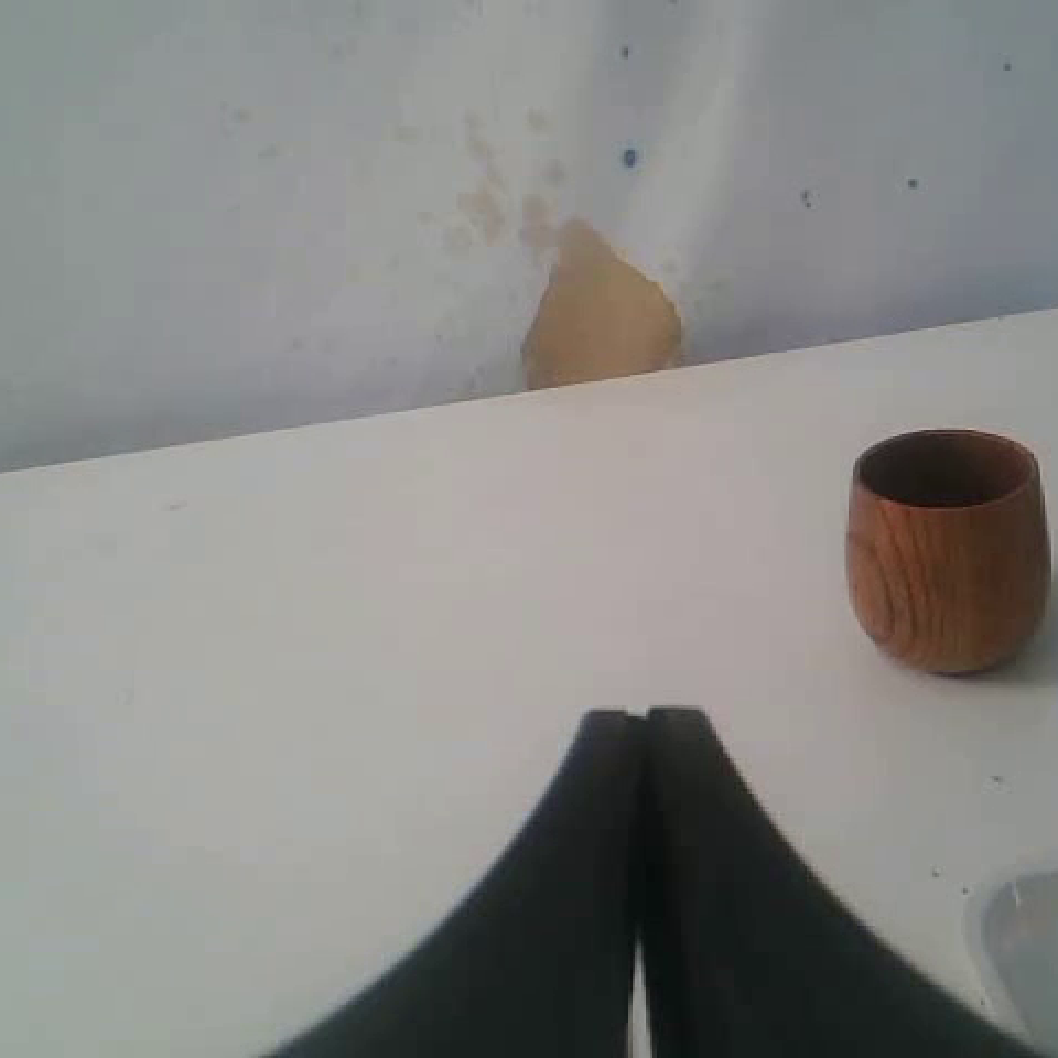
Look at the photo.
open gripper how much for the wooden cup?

roughly 7.2 cm

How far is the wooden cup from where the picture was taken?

roughly 37.8 cm

